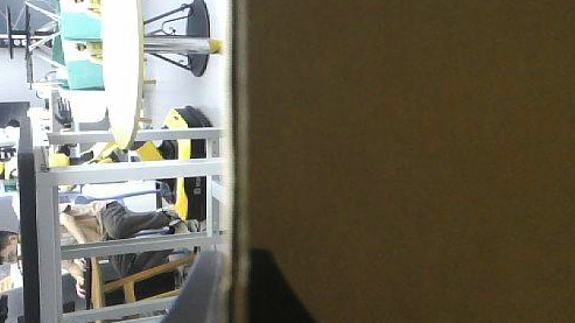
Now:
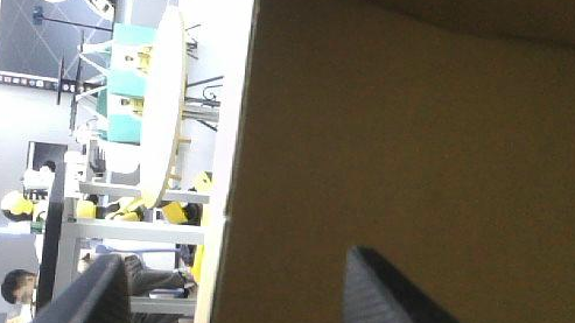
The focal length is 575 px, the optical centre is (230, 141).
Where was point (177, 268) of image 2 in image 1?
[160, 208]
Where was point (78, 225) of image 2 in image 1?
[53, 174]
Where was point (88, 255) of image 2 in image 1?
[68, 207]
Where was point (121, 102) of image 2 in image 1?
[78, 47]
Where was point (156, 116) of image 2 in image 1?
[117, 55]
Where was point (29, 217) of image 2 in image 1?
[1, 176]
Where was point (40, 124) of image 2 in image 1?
out of view
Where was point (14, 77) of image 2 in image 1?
out of view
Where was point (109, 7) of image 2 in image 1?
out of view
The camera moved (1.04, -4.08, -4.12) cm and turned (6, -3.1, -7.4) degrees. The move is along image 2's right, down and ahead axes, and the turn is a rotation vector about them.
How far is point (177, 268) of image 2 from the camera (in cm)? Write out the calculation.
Match in image 1: (160, 208)
Lens distortion: small
Without the rotation = (160, 208) rotated by (-6, 3.1, 7.4) degrees = (178, 262)
Disparity in y = 262 − 268 = -6 px, too small to triangulate
Estimated depth ≈ 352.2 cm
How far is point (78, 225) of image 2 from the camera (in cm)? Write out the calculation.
Match in image 1: (53, 174)
Lens distortion: small
Without the rotation = (53, 174) rotated by (-6, 3.1, 7.4) degrees = (78, 213)
Disparity in y = 213 − 225 = -12 px
Pixels from centre = 213 − 141 = 72 px
Depth = (focal length × move down − pixels from centre × move ahead) ÷ disparity = (575 × (-4.08) − 72 × (-4.12)) ÷ (-12) = (-2346 − (-296.64)) ÷ (-12) = -2049.36 ÷ (-12) = 170.8 cm
